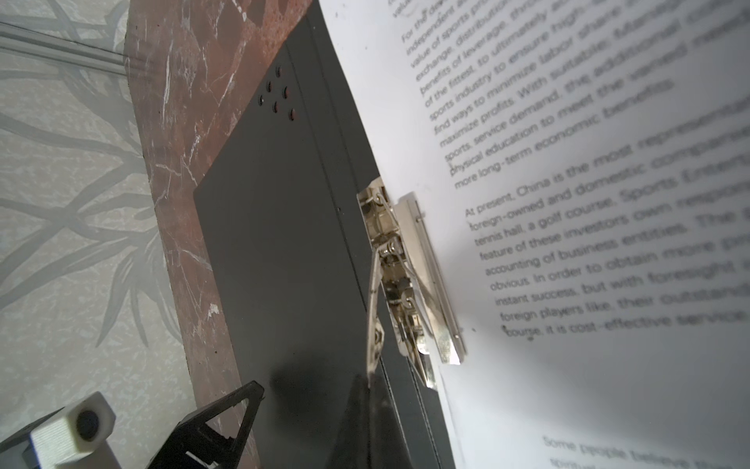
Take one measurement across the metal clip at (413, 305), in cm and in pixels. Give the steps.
Physical span ≈ 8.0 cm
Edges: (407, 197), (417, 374)
Span in pixels = √((417 - 407)² + (374 - 197)²) = 177 px
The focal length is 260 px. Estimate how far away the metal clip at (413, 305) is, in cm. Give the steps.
Distance = focal length · physical span / span in pixels = 260 · 8.0 / 177 = 11.8 cm
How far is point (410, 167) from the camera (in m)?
0.12
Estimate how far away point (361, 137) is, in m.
0.13
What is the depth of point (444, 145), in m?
0.10
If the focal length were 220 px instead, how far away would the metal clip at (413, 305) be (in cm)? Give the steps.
Distance = focal length · physical span / span in pixels = 220 · 8.0 / 177 = 9.9 cm
